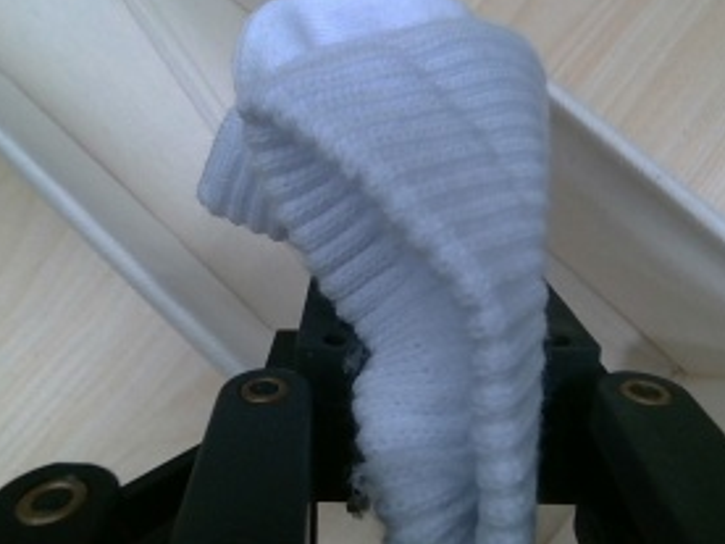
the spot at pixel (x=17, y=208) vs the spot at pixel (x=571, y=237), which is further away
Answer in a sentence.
Of the spot at pixel (x=17, y=208) and the spot at pixel (x=571, y=237), the one farther from the camera is the spot at pixel (x=17, y=208).
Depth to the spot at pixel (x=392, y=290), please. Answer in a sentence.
Measured from the camera, the spot at pixel (x=392, y=290) is 81 mm away.
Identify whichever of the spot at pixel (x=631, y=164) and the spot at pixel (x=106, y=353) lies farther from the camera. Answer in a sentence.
Between the spot at pixel (x=631, y=164) and the spot at pixel (x=106, y=353), the one lying at greater depth is the spot at pixel (x=106, y=353).
